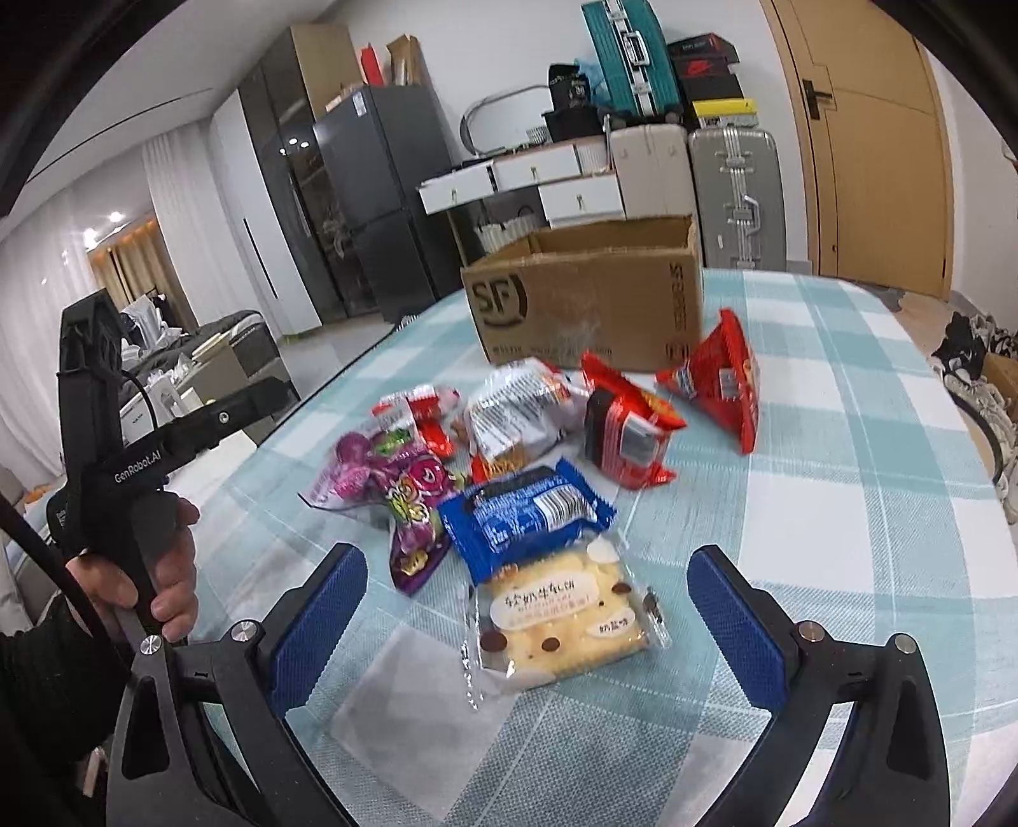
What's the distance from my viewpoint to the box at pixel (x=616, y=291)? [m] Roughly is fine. 0.28
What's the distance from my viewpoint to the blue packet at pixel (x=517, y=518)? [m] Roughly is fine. 0.18
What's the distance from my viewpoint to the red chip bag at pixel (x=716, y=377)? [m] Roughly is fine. 0.23
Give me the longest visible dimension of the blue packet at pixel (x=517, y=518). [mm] 75
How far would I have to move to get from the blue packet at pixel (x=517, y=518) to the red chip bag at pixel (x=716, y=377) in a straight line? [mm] 158
